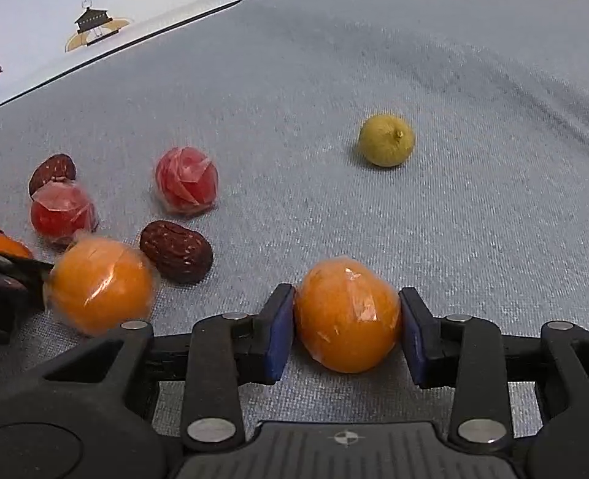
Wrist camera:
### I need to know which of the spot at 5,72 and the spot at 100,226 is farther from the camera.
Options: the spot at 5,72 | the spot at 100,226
the spot at 5,72

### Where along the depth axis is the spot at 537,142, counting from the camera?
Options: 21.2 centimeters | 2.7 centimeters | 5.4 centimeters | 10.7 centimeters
21.2 centimeters

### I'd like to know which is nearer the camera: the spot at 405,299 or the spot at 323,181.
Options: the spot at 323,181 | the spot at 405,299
the spot at 405,299

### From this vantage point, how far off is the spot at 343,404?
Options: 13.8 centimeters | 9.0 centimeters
13.8 centimeters

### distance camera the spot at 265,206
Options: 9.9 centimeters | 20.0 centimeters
20.0 centimeters

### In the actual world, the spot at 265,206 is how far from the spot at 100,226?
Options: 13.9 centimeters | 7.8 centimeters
7.8 centimeters

